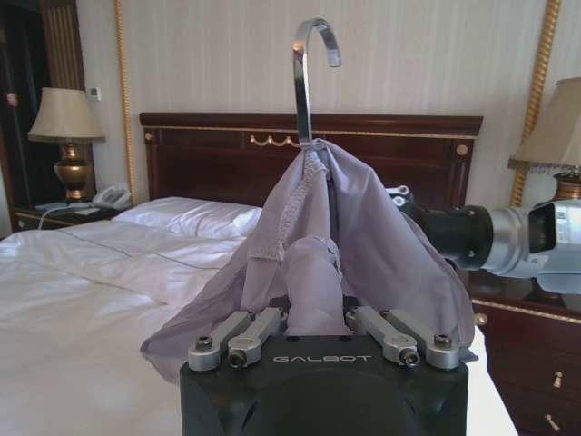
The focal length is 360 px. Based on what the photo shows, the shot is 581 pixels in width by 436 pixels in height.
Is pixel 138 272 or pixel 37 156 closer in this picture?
pixel 138 272

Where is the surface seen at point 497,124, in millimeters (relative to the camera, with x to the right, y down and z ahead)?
(908, -434, 1577)

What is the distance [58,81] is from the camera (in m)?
2.573

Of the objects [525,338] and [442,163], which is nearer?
[525,338]

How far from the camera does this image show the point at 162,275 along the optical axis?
3.754 ft

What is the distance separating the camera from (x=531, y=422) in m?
1.268

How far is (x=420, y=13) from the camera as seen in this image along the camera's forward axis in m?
1.602

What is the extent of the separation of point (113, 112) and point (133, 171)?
42.4 cm

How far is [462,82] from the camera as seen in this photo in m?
1.596

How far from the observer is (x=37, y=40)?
10.036ft

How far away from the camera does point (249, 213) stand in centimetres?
191.3

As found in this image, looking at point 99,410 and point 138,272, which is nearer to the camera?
point 99,410

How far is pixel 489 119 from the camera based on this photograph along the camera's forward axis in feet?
5.198

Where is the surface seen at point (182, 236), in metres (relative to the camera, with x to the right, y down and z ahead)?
(-0.485, 0.061, 1.557)

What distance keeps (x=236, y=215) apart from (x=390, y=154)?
826 mm

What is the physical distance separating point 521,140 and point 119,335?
170.2 centimetres

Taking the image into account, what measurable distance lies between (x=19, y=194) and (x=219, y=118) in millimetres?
2375

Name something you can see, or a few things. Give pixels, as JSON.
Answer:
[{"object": "clothes hanger", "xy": [302, 80]}]
